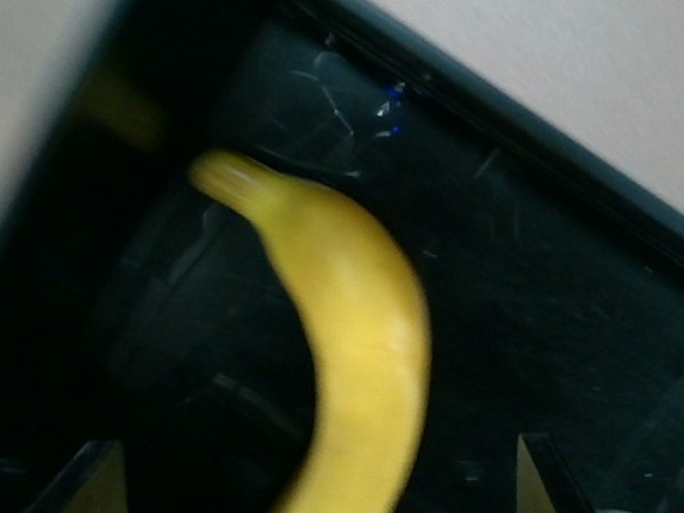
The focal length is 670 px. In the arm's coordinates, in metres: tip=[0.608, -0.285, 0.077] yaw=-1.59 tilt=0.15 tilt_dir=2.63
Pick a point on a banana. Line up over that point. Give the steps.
Banana: at (352, 286)
Where the gripper would land: (345, 361)
Offset right in the picture ~ 0.003 m
Offset up in the picture ~ 0.024 m
Picture right, in the arm's axes = (cos(yaw), sin(yaw)) = (cos(-1.59), sin(-1.59)) = (-0.019, -1.000)
Picture up, in the arm's axes = (-sin(yaw), cos(yaw)) = (1.000, -0.019)
Move = offset right * picture right + offset up * picture up = 0.003 * (-0.019, -1.000) + 0.024 * (1.000, -0.019) = (0.024, -0.003) m
Goal = tip + move = (0.608, -0.285) + (0.024, -0.003) = (0.632, -0.288) m
Distance to move = sqrt(0.024**2 + (-0.003)**2) = 0.024 m
Already lined up (within 0.02 m)? 0.024 >= 0.02, so no
